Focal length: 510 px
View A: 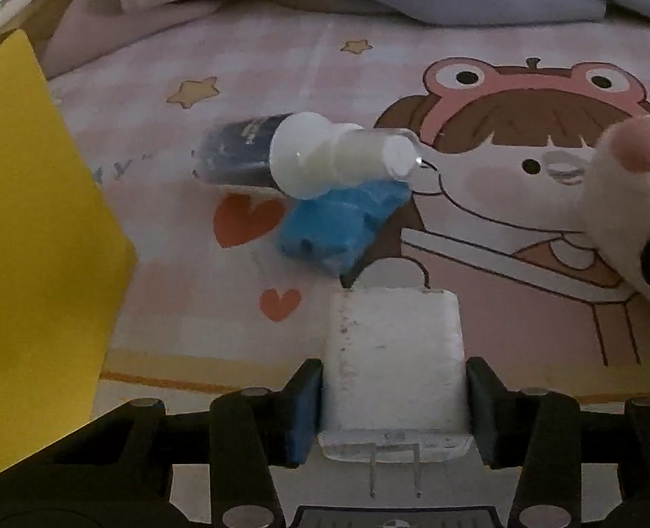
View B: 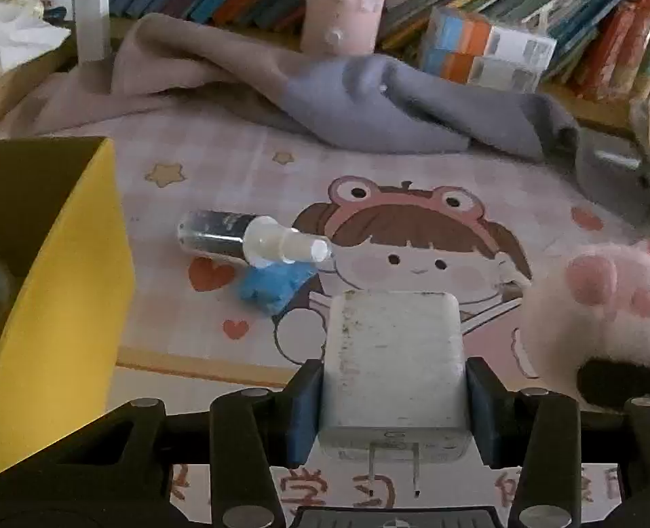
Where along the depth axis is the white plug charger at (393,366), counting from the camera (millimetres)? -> 134 millimetres
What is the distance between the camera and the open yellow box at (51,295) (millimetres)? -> 197 millimetres
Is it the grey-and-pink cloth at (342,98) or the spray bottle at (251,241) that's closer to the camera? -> The spray bottle
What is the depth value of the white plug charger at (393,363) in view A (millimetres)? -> 135 millimetres
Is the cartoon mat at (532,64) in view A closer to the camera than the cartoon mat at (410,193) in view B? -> Yep
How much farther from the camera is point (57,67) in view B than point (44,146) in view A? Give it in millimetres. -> 399 millimetres
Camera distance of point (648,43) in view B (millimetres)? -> 576 millimetres
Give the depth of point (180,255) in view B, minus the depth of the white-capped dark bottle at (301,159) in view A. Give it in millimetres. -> 190 millimetres
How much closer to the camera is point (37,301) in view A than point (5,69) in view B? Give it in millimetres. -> 203 millimetres
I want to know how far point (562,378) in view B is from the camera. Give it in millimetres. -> 186 millimetres
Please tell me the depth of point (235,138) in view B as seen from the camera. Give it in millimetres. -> 477 millimetres
